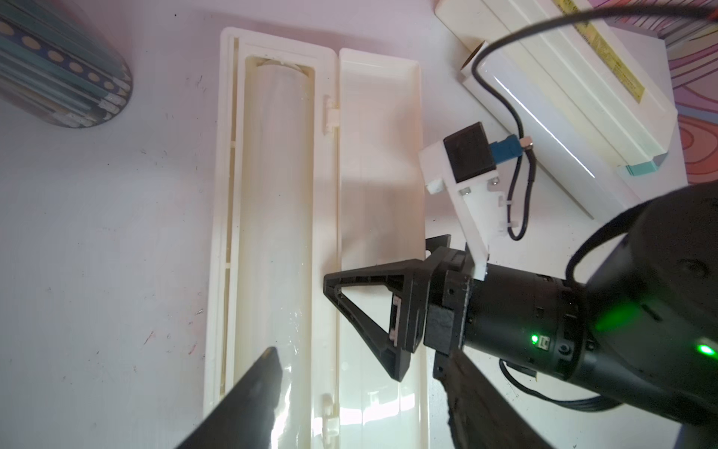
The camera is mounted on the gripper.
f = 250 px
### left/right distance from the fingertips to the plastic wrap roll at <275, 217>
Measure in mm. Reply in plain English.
The arm's lateral step to align the jaws with the plastic wrap roll at <275, 217> is 69 mm left.

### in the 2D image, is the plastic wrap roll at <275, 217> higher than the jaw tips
Yes.

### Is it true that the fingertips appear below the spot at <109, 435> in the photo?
No.

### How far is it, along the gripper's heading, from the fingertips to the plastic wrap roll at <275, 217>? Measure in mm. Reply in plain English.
Projected onto the approach axis, the distance from the fingertips to the plastic wrap roll at <275, 217> comes to 121 mm.

